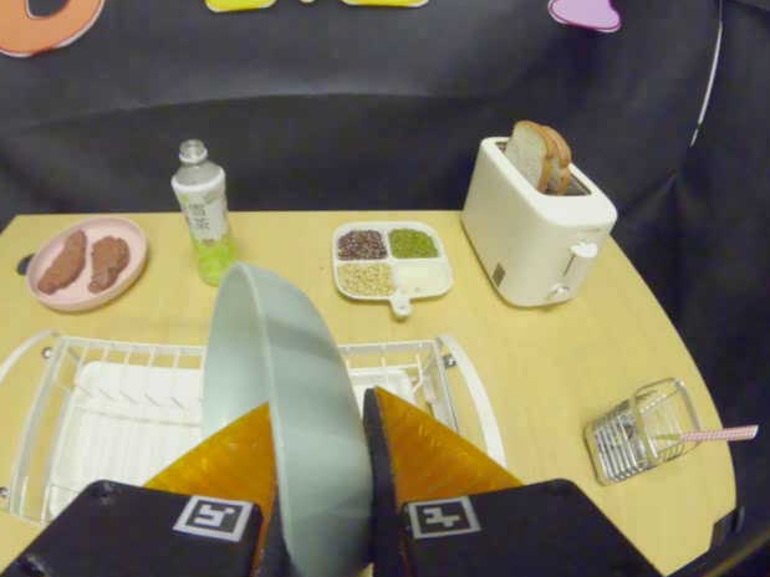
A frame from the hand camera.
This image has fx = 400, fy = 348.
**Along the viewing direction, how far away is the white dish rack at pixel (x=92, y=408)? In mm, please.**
342 mm

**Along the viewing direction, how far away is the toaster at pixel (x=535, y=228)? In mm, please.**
434 mm

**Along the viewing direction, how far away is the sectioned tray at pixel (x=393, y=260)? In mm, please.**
574 mm

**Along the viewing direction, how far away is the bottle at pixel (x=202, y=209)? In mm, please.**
469 mm

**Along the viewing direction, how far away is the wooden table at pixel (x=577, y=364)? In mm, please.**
422 mm

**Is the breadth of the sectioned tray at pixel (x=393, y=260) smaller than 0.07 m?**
no

